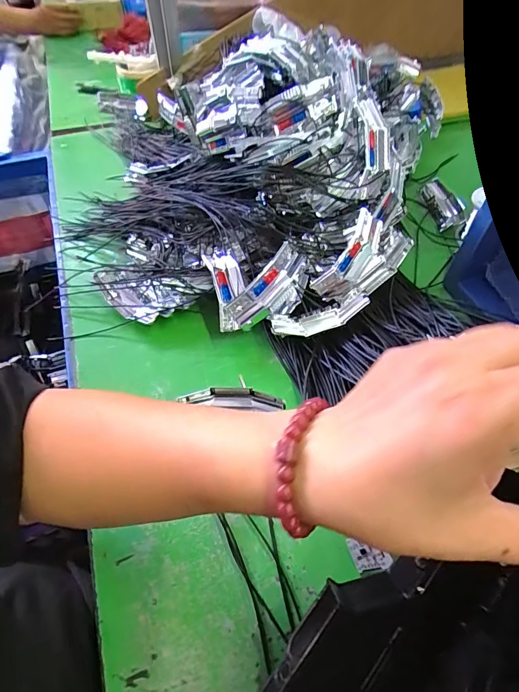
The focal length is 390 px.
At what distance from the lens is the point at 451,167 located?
654 millimetres

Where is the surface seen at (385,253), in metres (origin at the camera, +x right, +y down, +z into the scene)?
(0.136, -0.100, 0.427)

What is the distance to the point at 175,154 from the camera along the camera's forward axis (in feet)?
1.921

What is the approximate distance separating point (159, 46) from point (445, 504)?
73.8 centimetres

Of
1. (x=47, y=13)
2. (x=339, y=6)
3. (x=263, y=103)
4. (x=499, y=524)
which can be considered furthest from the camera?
(x=47, y=13)

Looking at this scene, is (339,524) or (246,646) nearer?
(339,524)

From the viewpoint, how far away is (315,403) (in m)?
0.194

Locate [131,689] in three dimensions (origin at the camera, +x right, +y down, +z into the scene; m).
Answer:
(-0.085, 0.228, 0.262)

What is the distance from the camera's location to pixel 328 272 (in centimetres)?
40.2

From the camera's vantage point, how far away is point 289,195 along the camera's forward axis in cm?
42.8

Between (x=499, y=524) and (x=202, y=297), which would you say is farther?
(x=202, y=297)

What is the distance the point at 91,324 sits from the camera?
0.448 meters

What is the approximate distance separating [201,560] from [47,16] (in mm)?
1411

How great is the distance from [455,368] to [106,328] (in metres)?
0.384

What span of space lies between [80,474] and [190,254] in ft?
1.027

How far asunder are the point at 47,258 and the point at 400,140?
0.743 metres

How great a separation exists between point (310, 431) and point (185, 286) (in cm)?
30.2

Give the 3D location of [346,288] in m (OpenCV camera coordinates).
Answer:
(0.090, -0.060, 0.411)

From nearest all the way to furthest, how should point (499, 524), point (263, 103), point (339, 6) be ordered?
1. point (499, 524)
2. point (263, 103)
3. point (339, 6)

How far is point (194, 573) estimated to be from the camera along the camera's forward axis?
0.991 ft

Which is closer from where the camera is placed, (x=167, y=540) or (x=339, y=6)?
(x=167, y=540)

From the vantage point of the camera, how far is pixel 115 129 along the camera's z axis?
71.3 centimetres

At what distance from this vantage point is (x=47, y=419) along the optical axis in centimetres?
23.2
